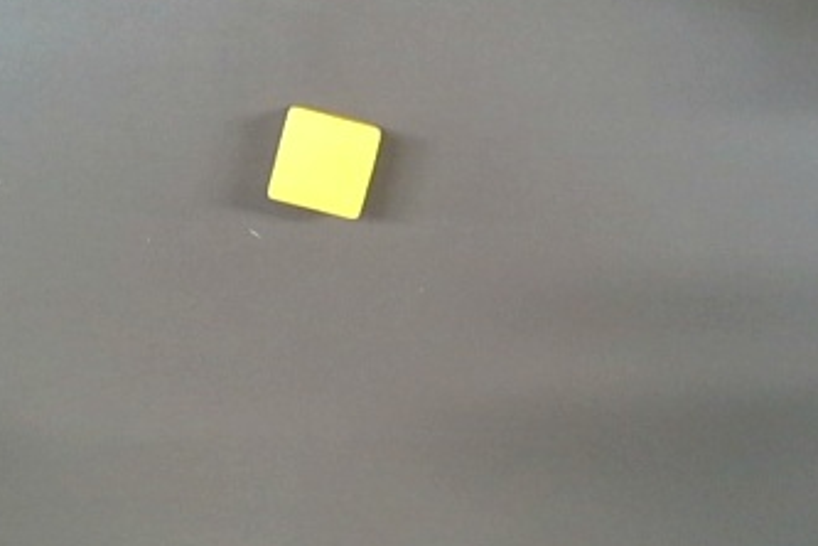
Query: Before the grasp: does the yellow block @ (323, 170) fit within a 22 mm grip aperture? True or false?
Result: false
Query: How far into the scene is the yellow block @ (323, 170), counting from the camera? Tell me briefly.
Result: Seen from the camera, the yellow block @ (323, 170) lies at a depth of 497 mm.
